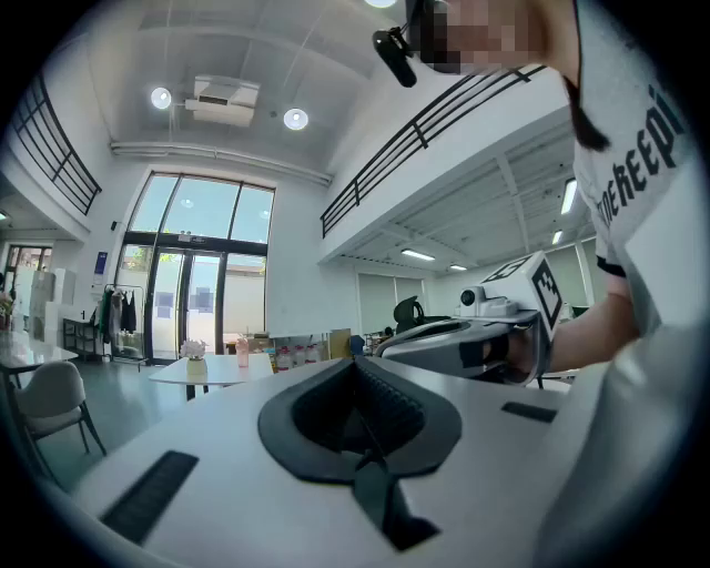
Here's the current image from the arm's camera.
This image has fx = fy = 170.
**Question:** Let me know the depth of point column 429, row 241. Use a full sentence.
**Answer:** The depth of point column 429, row 241 is 12.8 ft.

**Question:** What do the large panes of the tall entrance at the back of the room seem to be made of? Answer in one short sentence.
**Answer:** They seem to be made of glass.

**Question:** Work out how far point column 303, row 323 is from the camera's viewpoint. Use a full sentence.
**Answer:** Seen from the camera, point column 303, row 323 lies at a depth of 12.4 ft.

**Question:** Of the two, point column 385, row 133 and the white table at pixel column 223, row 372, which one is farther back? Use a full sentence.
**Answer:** Given point column 385, row 133 and the white table at pixel column 223, row 372, the farther one from the lens is point column 385, row 133.

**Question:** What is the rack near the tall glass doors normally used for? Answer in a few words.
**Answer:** Hanging clothes

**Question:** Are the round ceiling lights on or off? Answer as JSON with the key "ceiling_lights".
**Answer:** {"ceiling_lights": "on"}

